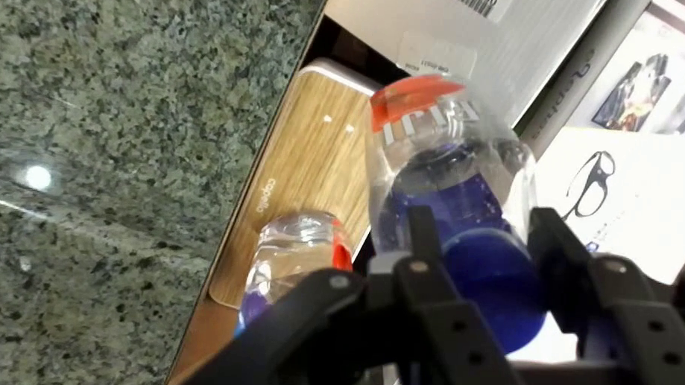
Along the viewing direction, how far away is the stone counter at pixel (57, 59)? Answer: 534 millimetres
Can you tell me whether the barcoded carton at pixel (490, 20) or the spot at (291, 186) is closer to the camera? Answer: the barcoded carton at pixel (490, 20)
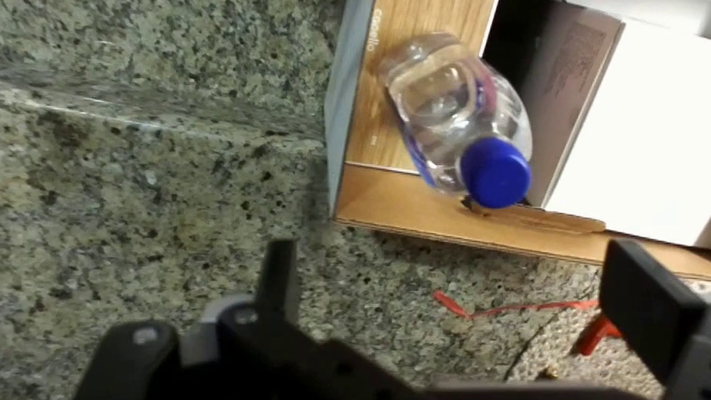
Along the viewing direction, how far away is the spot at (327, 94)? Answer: 571 millimetres
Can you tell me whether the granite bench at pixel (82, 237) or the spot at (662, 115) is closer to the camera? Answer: the spot at (662, 115)
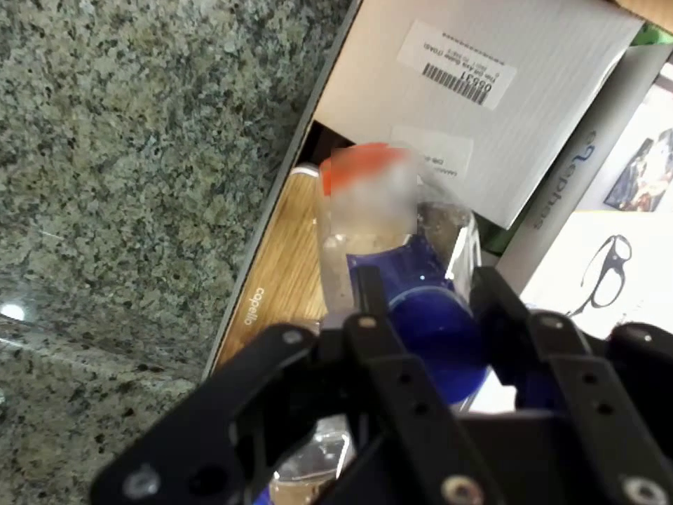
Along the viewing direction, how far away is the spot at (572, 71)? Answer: 281 millimetres
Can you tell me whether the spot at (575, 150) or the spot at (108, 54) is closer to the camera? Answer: the spot at (575, 150)
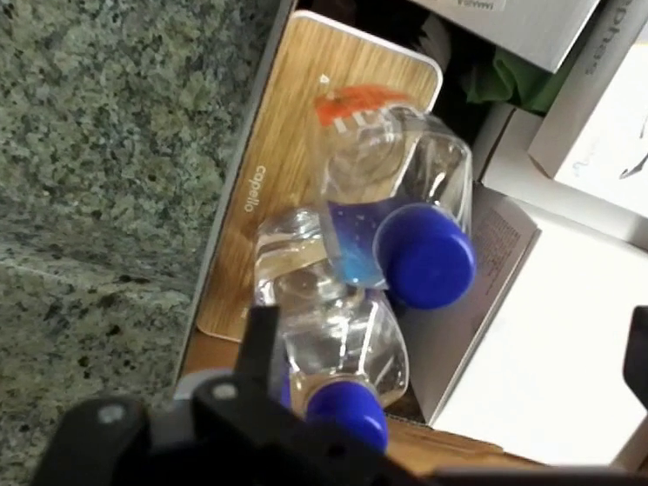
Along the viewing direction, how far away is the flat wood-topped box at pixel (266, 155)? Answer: 368 millimetres
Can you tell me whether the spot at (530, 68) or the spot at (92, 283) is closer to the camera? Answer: the spot at (530, 68)
